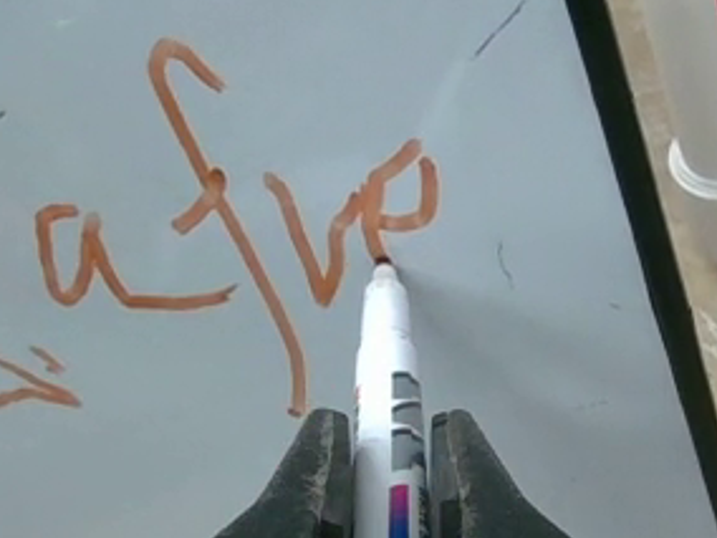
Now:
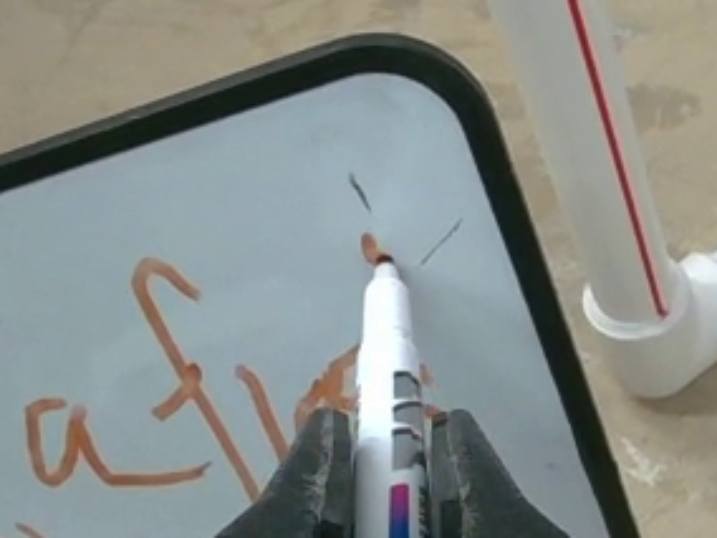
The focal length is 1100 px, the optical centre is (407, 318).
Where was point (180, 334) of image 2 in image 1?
[202, 133]
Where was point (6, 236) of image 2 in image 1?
[7, 8]
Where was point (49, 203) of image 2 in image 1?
out of view
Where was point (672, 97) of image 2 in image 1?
out of view
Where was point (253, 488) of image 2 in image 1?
[283, 320]
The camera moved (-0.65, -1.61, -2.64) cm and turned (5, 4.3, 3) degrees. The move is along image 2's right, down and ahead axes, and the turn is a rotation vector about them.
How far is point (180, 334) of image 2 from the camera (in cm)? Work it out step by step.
In image 1: (202, 133)
Lens distortion: small
With the camera's turn undone = (202, 133) rotated by (-5, -4.3, -3) degrees = (111, 241)
Disparity in y = 241 - 334 = -93 px
Pixels from centre = 241 - 318 = -77 px
Depth = (focal length × move down - pixels from centre × move ahead) / disparity = (1100 × (-1.61) - (-77) × (-2.64)) / (-93) = (-1771 - 203.28) / (-93) = -1974.28 / (-93) = 21.2 cm
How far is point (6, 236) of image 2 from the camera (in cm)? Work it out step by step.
In image 1: (7, 8)
Lens distortion: small
With the camera's turn undone = (7, 8) rotated by (-5, -4.3, -3) degrees = (-94, 125)
Disparity in y = 125 - 236 = -111 px
Pixels from centre = 125 - 318 = -193 px
Depth = (focal length × move down - pixels from centre × move ahead) / disparity = (1100 × (-1.61) - (-193) × (-2.64)) / (-111) = (-1771 - 509.52) / (-111) = -2280.52 / (-111) = 20.5 cm
